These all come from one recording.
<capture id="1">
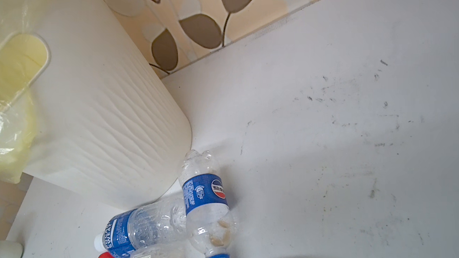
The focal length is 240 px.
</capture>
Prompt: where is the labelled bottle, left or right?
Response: left

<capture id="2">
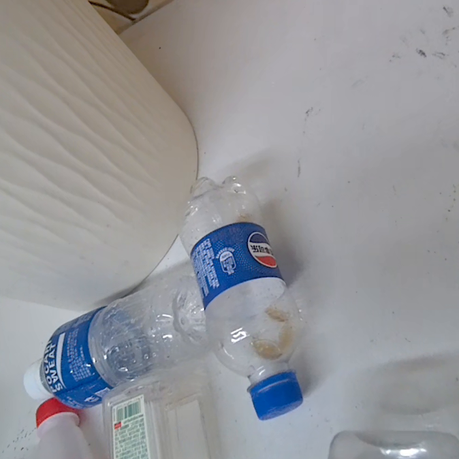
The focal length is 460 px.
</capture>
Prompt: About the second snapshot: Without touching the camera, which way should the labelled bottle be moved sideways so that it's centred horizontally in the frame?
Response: right

